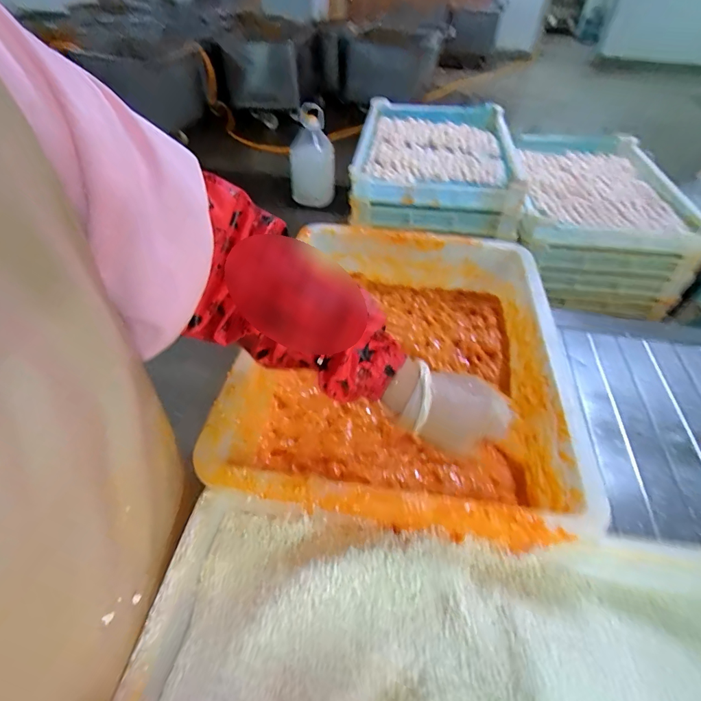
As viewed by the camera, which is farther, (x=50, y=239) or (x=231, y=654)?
(x=231, y=654)

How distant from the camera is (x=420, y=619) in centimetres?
34.8

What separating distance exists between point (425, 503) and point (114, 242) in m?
0.312

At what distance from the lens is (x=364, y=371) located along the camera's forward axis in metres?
0.374

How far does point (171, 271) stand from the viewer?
0.961ft

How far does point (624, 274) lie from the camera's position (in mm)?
989

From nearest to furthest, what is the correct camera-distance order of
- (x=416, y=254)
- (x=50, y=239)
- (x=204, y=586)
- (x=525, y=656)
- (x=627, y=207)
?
(x=50, y=239), (x=525, y=656), (x=204, y=586), (x=416, y=254), (x=627, y=207)

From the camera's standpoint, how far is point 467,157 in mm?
1102

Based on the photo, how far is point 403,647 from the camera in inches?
13.38

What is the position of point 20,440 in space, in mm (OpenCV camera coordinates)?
(-146, 40, 188)

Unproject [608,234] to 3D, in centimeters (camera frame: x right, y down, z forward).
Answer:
(58.9, -26.5, 97.0)

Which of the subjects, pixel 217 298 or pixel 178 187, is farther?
pixel 217 298

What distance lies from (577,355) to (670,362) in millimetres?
156

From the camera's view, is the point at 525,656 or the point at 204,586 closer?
the point at 525,656

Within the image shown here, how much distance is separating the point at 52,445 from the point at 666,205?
1.381 m

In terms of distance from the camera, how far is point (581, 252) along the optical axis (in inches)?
37.60

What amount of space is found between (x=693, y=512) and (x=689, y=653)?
24.1 cm

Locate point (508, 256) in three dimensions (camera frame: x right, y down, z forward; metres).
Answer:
(0.254, -0.152, 0.684)

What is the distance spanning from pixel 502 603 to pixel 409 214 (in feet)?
2.613

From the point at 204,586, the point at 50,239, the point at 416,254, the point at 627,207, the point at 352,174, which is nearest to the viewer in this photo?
the point at 50,239

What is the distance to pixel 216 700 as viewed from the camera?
0.310 m

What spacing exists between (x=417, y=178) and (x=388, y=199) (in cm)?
11.2

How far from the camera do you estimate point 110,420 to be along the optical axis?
10.20 inches
